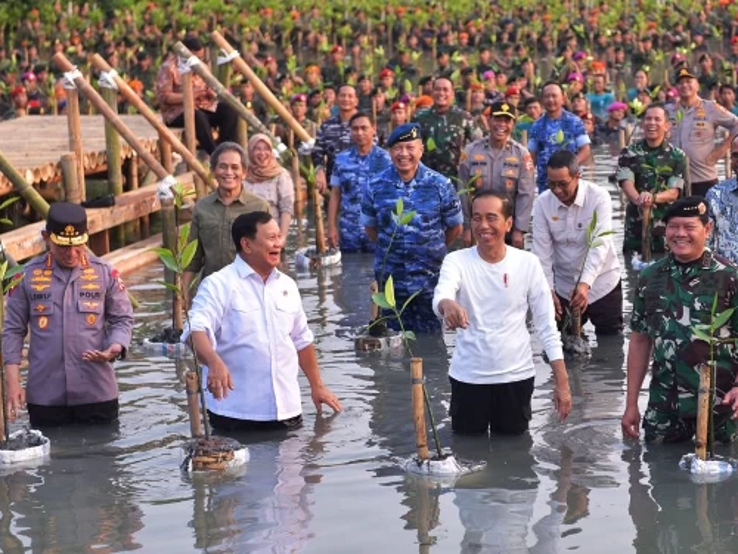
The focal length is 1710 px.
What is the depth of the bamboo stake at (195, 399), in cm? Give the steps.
Opposite edges: (190, 369), (198, 437)
True size ≈ 34.6 cm
Size in the image = √((198 - 190)² + (437 - 369)²) = 68 px
Distance from the camera = focal length × true size / size in the image = 1710 × 34.6 / 68 = 870.1 cm
